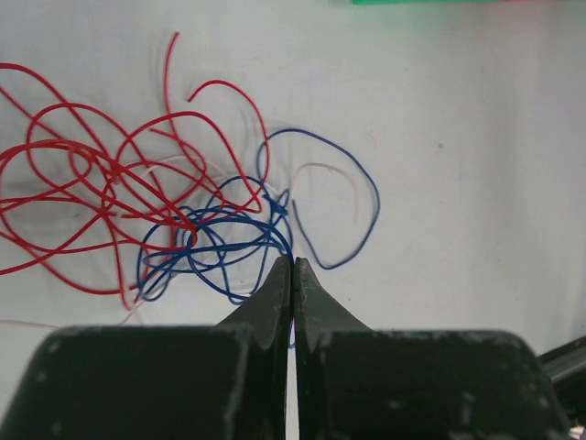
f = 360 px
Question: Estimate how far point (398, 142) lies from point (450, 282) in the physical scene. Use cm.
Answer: 14

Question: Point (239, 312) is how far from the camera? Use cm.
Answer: 9

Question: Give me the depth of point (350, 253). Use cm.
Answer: 26

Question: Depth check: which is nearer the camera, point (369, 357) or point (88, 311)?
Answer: point (369, 357)

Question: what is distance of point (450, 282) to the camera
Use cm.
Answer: 32

